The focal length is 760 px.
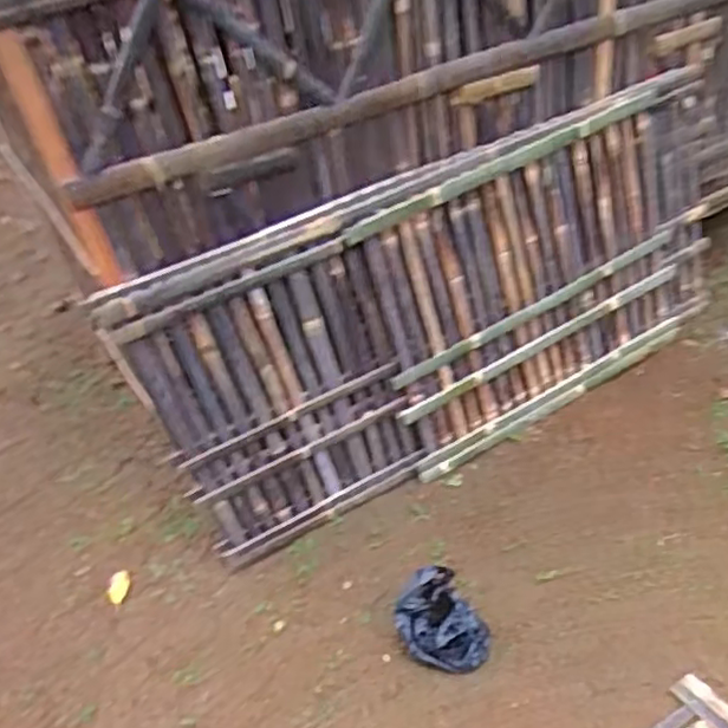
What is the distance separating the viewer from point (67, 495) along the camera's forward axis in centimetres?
213.5

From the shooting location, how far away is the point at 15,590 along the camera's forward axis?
1.863 metres

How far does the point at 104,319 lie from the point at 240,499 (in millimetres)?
485

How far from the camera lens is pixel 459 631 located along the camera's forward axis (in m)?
1.410

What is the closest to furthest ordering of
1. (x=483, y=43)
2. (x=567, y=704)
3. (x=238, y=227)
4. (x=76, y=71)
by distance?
(x=567, y=704), (x=76, y=71), (x=238, y=227), (x=483, y=43)

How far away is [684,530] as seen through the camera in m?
1.617

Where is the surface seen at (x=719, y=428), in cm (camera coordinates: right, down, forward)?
(91.7, 16.8, 186.8)

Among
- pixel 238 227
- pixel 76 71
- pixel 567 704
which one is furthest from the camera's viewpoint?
pixel 238 227

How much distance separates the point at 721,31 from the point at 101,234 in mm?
1628

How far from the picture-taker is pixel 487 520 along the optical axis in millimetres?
1741

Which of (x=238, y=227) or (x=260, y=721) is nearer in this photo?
(x=260, y=721)

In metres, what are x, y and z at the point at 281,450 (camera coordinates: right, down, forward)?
(-0.184, 0.210, 1.755)

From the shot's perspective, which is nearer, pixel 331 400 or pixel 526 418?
pixel 331 400

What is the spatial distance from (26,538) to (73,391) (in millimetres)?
660

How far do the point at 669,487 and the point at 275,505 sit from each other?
94.0 cm

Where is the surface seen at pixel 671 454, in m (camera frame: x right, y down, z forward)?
(0.770, 0.228, 1.812)

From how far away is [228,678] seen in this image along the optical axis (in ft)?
5.007

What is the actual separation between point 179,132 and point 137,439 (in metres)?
0.891

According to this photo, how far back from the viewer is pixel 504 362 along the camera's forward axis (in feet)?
6.321

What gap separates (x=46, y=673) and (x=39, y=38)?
1195 mm

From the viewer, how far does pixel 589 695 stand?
133.2cm

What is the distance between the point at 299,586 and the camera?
169.5 cm
